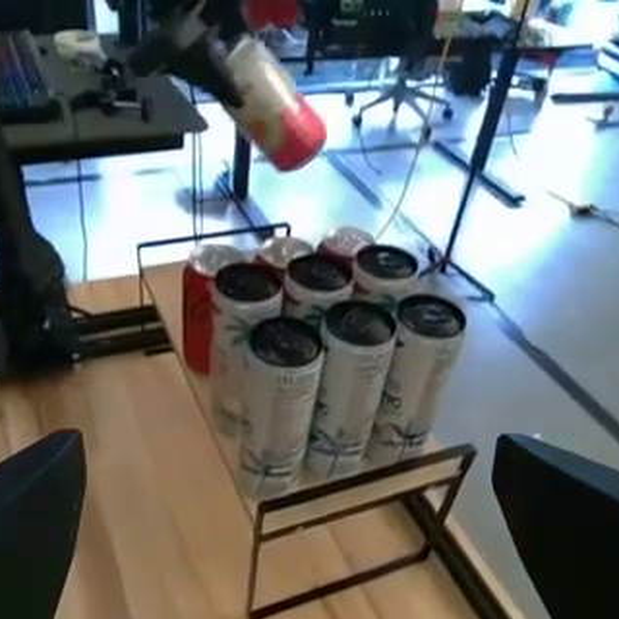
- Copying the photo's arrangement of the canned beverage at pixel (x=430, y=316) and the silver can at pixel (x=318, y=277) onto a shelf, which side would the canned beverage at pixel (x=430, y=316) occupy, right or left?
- right
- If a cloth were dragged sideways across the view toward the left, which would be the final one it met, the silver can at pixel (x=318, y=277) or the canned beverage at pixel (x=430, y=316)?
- the silver can
